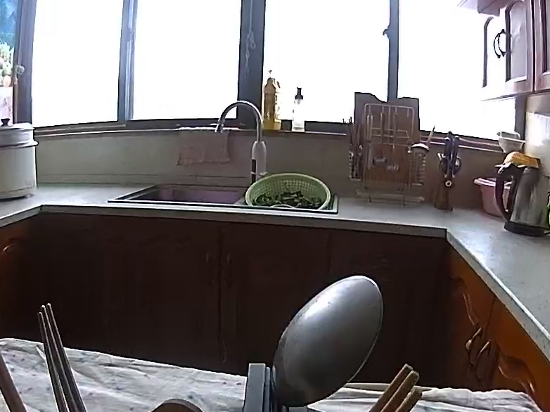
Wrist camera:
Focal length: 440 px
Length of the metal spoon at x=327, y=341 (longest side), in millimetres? ~38 millimetres
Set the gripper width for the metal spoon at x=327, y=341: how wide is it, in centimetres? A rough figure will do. ~2 centimetres
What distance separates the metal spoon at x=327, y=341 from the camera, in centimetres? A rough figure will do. ~10 centimetres
